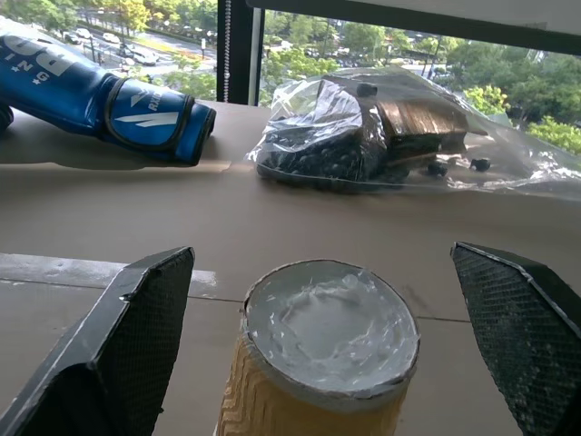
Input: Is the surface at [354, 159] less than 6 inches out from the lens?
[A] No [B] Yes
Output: A
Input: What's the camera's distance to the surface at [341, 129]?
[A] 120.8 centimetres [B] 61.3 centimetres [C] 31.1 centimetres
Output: C
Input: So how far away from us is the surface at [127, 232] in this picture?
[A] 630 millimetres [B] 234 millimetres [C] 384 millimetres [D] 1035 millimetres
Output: B
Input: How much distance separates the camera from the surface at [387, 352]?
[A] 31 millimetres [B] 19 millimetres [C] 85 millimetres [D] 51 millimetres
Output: C
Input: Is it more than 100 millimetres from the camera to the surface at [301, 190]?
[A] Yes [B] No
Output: A
